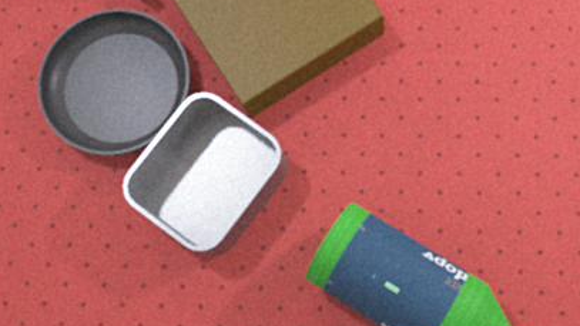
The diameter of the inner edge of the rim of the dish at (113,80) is 112mm.
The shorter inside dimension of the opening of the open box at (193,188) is 78mm.
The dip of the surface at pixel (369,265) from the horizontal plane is 4°.
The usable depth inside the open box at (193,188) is 40mm.
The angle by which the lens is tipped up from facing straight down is 15°.
